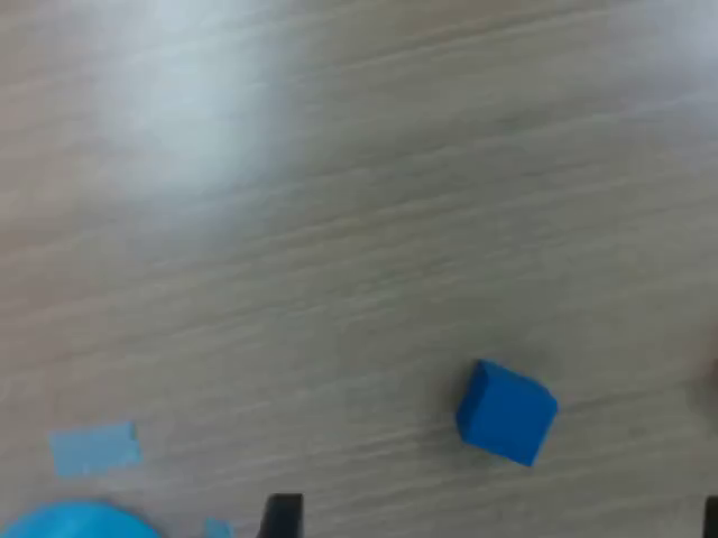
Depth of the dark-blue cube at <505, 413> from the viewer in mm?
about 235 mm
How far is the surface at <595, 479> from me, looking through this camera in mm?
about 263 mm
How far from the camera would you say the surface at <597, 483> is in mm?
about 264 mm
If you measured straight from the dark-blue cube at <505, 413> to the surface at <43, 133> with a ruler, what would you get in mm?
about 195 mm
